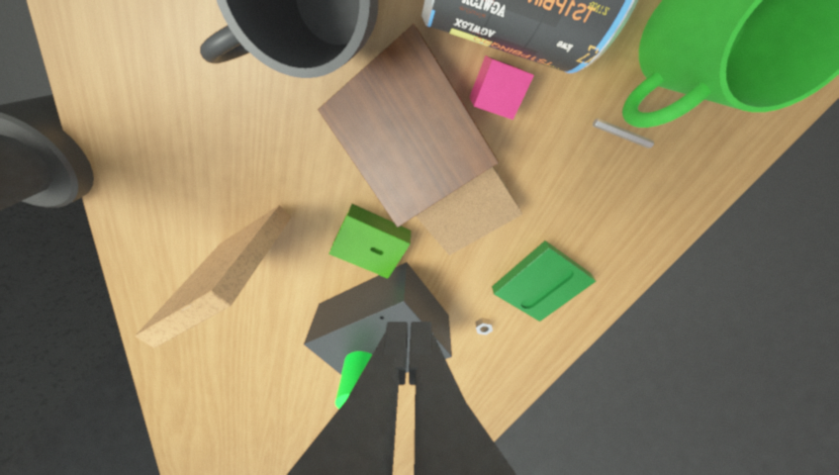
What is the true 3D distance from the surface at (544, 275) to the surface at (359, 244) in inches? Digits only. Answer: 8
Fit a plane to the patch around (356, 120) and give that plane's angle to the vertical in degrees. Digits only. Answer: 70
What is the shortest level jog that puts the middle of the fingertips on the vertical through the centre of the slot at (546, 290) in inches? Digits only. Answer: 8
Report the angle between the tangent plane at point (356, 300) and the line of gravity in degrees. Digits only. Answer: 0
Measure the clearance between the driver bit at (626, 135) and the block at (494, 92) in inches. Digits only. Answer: 3
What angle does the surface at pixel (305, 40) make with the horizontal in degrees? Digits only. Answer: 84
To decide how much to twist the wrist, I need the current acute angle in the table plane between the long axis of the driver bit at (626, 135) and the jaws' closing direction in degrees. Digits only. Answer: 19
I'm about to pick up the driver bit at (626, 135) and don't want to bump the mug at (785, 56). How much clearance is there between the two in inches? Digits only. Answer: 1
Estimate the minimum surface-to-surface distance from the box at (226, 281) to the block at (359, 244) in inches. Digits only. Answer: 2
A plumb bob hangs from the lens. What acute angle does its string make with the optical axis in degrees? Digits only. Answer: 34
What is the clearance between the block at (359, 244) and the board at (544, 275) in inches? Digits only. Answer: 5
